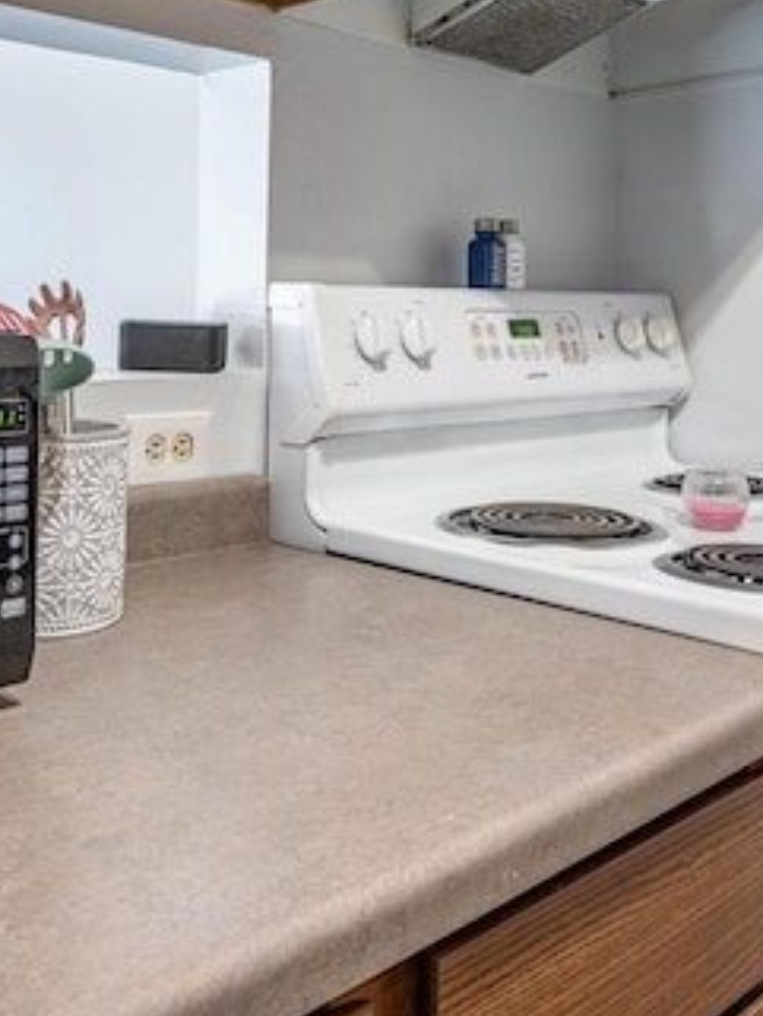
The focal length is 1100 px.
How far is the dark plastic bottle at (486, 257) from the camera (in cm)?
161.2
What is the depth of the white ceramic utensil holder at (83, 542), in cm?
101.0
